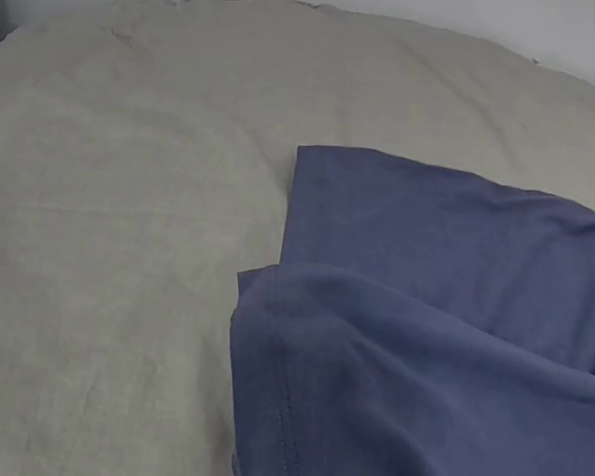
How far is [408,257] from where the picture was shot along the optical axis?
0.240 m

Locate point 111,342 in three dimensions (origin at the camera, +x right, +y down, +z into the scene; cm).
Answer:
(-9.8, 5.0, 19.4)

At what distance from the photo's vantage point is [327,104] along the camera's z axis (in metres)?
0.400

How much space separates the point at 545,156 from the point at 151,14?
0.734 m

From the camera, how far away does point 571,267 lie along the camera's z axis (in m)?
0.250

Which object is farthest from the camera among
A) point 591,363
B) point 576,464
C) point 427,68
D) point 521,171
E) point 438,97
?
point 427,68

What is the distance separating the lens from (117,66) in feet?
1.574

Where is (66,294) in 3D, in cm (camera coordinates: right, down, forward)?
(-13.7, 2.6, 21.6)

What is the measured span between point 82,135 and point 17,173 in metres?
0.069

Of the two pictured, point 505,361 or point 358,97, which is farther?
point 358,97

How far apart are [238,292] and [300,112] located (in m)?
0.224

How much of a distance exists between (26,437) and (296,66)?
0.467 m

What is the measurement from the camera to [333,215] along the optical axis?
0.265m

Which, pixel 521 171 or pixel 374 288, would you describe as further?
pixel 521 171

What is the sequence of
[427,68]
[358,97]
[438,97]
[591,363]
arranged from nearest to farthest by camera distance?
1. [591,363]
2. [358,97]
3. [438,97]
4. [427,68]

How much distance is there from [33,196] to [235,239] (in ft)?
0.583

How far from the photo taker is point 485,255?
0.811 ft

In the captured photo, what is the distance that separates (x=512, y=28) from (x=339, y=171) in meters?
0.857

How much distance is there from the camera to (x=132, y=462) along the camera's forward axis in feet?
0.491

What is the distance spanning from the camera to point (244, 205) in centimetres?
27.2

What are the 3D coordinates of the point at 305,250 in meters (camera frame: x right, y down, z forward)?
(0.005, 0.007, 0.242)

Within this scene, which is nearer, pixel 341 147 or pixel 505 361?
pixel 505 361

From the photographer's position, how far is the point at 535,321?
0.692 ft
